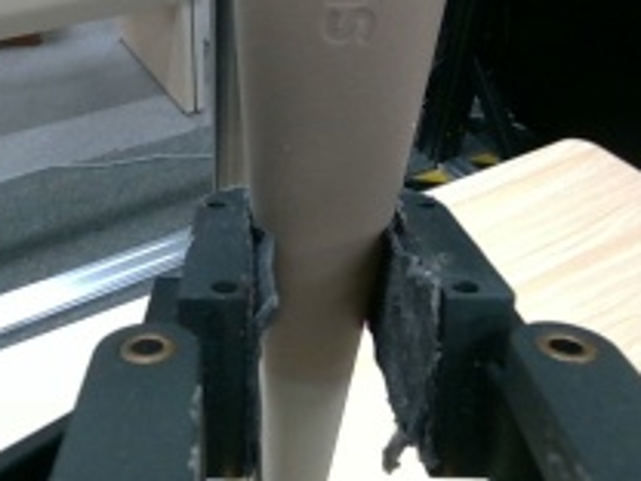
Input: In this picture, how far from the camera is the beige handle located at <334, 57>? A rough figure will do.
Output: 7 cm.
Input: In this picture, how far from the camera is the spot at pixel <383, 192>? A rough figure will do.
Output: 9 cm.
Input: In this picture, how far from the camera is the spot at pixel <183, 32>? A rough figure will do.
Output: 176 cm.
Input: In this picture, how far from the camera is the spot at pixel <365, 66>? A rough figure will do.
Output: 7 cm.
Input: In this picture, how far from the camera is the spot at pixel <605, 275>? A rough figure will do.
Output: 57 cm.
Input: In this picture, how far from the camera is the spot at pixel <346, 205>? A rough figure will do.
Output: 9 cm.
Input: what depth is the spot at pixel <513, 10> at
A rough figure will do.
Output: 153 cm.
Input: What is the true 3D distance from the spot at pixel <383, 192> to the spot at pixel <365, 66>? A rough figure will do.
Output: 2 cm.
